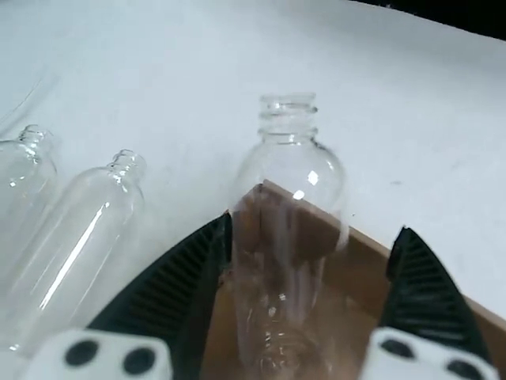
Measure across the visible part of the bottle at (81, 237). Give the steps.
Real span: about 13.1 cm
Edge pixels: (18, 352), (130, 151)
Apparent span = sqrt((130 - 18)^2 + (352 - 151)^2) = 230 px
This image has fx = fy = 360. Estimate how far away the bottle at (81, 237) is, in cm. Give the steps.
Depth = focal length * real span / apparent span = 360 * 13.1 / 230 = 20.5 cm
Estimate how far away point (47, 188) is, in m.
0.227
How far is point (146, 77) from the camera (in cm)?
29.8
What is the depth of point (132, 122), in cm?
26.4
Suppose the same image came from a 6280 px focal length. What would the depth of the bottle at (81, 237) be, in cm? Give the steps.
Depth = focal length * real span / apparent span = 6280 * 13.1 / 230 = 357.7 cm
